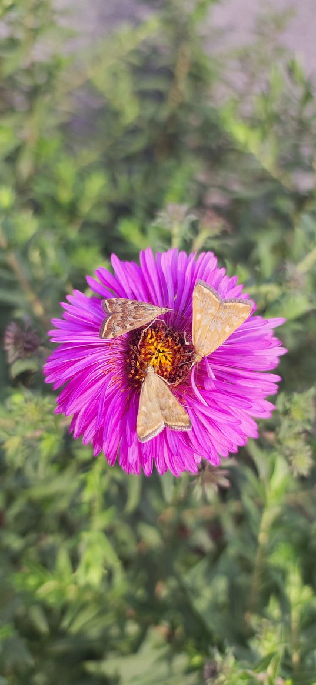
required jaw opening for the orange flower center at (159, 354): 1.2 cm.
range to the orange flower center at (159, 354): 12.3 cm.
